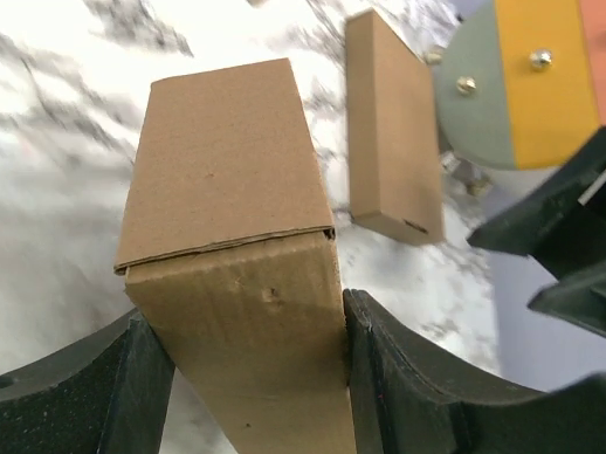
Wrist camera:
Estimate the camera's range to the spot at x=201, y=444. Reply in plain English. The estimated depth of the spot at x=201, y=444 from the camera is 24.4 cm.
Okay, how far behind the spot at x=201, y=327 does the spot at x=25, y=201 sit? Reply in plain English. The spot at x=25, y=201 is farther from the camera than the spot at x=201, y=327 by 8.0 cm.
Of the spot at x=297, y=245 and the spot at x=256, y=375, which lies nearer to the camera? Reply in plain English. Of the spot at x=297, y=245 and the spot at x=256, y=375, the shallower in depth is the spot at x=297, y=245.
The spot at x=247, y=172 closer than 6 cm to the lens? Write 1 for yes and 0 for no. 0
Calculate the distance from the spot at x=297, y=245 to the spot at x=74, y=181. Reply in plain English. The Euclidean distance from the spot at x=297, y=245 to the spot at x=74, y=181 measures 15.8 cm.
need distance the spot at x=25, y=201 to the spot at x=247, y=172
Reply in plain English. The estimated distance from the spot at x=247, y=172 to the spot at x=25, y=201 is 13.2 cm.
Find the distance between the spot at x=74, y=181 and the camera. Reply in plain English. The camera is separated from the spot at x=74, y=181 by 21.3 cm.
